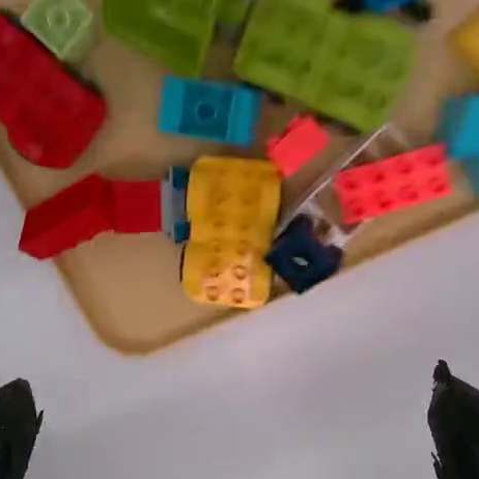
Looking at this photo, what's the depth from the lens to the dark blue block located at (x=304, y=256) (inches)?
about 9.3 inches
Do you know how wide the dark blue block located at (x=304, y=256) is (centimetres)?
about 3.6 centimetres
